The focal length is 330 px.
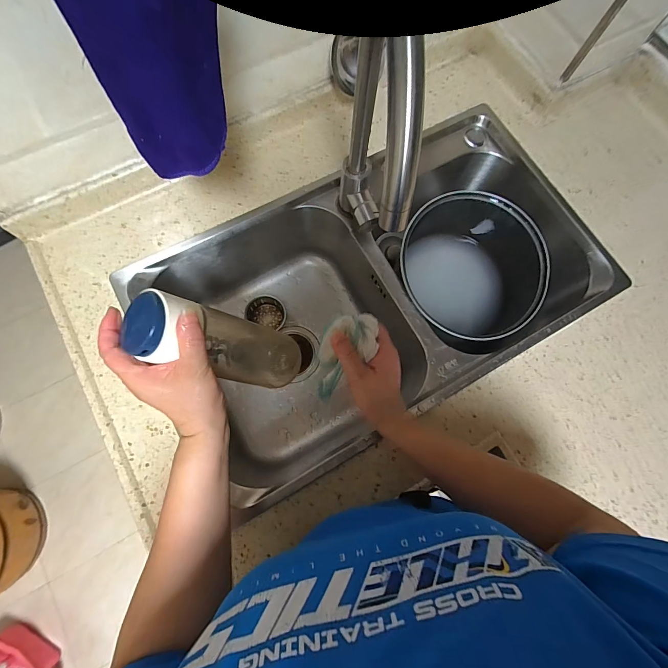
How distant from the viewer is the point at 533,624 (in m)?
0.165

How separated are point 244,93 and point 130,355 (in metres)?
0.420

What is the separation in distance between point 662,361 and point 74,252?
0.883 metres

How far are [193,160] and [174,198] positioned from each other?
27.0cm

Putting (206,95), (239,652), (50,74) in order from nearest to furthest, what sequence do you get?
(239,652) < (206,95) < (50,74)

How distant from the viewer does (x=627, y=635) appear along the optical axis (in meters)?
0.152

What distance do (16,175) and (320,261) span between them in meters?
0.453

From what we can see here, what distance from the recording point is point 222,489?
1.022 ft

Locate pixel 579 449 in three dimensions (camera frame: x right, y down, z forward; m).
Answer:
(0.337, 0.158, 0.458)

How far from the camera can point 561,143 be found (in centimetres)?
57.4

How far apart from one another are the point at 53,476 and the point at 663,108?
1.874m

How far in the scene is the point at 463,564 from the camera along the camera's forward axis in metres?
0.203

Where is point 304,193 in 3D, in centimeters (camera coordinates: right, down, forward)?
(-4.7, -22.4, 53.2)

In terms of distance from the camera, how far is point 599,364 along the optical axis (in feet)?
1.594

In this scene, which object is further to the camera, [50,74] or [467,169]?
[467,169]

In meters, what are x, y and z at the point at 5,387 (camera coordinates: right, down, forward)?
(-1.261, 0.207, 1.282)

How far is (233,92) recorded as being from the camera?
47.8 cm

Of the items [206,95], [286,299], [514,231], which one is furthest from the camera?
[286,299]

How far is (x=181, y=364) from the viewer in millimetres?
287

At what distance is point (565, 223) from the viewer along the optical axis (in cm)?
54.1

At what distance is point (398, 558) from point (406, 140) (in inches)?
10.62

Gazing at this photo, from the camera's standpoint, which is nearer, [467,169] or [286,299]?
[467,169]

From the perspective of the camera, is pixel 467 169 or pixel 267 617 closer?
pixel 267 617
